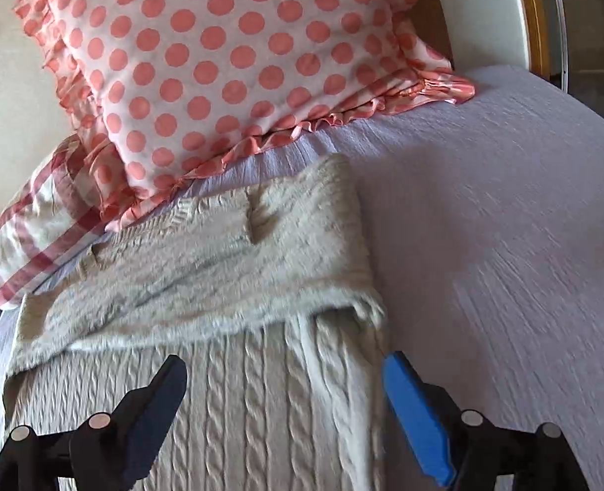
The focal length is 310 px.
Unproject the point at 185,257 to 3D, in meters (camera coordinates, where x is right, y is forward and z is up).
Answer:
(-0.099, 0.249, -0.009)

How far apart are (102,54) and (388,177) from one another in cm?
36.1

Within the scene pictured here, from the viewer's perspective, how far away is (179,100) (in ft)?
1.031

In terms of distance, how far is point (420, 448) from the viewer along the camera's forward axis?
0.069m

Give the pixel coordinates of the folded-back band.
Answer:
(212, 276)

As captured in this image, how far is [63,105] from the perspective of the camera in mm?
311

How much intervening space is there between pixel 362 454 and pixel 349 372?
0.136 ft

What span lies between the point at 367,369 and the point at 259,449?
68 mm

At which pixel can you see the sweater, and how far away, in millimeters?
[264, 451], 126 millimeters

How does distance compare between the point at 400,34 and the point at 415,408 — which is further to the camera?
the point at 400,34

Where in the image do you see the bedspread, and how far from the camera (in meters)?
(534, 251), 0.163 meters

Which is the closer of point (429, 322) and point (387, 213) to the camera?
point (429, 322)

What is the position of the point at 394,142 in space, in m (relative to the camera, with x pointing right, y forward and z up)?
(0.095, 0.296, 0.108)

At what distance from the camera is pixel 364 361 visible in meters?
0.140

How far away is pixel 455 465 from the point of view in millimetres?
53

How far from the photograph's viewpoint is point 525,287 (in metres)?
0.147

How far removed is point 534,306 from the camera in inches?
5.34

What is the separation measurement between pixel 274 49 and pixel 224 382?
0.336 m

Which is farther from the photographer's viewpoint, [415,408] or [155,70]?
[155,70]

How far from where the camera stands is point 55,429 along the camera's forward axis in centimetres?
16.5
